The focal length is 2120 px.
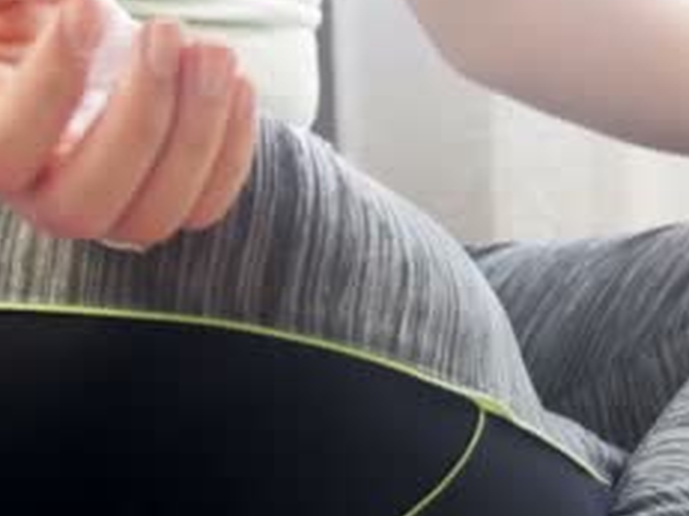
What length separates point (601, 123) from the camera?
108 centimetres

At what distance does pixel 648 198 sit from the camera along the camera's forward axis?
2.23 metres

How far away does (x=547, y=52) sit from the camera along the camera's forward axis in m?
1.07

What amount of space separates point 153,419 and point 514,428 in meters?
0.12

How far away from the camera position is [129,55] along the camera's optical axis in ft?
1.42

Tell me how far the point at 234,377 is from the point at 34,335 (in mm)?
57

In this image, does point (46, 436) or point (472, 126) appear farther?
point (472, 126)

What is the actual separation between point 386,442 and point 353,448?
0.03ft

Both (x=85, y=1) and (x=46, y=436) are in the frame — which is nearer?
(x=85, y=1)

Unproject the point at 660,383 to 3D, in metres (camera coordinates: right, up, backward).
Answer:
(0.14, -0.05, -0.91)

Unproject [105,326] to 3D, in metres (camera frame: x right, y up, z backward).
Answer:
(-0.07, -0.02, -0.59)

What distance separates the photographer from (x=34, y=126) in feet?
1.44

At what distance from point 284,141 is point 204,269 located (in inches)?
1.8

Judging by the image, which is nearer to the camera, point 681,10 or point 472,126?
point 681,10

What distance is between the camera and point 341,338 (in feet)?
1.99

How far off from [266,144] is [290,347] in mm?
58

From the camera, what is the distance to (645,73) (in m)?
1.05

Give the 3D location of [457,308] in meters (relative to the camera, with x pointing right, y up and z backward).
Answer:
(0.03, -0.02, -0.65)

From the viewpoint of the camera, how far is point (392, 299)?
2.03 feet

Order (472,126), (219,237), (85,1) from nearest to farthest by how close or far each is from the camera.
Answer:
(85,1)
(219,237)
(472,126)

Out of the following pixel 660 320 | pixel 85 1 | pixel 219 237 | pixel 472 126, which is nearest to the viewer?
pixel 85 1

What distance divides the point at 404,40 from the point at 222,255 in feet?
6.04

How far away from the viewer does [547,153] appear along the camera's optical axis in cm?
228
